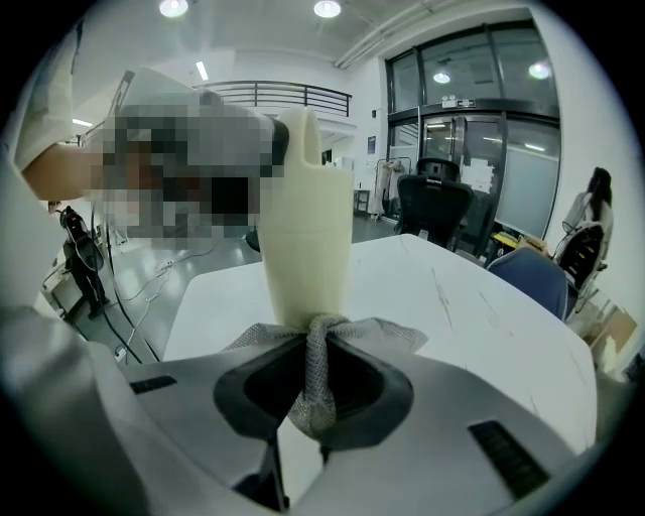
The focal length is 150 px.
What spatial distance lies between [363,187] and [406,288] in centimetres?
410.8

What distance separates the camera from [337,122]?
3162 millimetres

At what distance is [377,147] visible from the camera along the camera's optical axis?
9.684 ft

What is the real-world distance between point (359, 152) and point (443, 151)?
2154 millimetres

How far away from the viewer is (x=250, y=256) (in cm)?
207.5

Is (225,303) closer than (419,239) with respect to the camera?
Yes

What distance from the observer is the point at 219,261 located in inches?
78.18

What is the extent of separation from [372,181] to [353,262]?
3.83m

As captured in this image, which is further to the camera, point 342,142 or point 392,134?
point 342,142

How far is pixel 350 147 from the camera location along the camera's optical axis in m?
3.73

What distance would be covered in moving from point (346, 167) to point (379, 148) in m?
1.30

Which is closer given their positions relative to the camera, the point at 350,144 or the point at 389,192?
the point at 389,192

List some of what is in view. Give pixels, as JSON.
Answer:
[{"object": "cloth", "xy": [313, 394]}, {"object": "container", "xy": [305, 222]}]

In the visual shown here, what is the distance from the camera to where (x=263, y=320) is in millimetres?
209

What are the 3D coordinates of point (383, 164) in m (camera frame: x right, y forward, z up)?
(1.409, 2.847, 2.102)

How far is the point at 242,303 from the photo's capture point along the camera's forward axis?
23.5 centimetres

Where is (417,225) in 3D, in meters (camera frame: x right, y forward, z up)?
(0.738, 1.003, 0.267)

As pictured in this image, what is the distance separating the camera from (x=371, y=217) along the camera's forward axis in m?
3.76
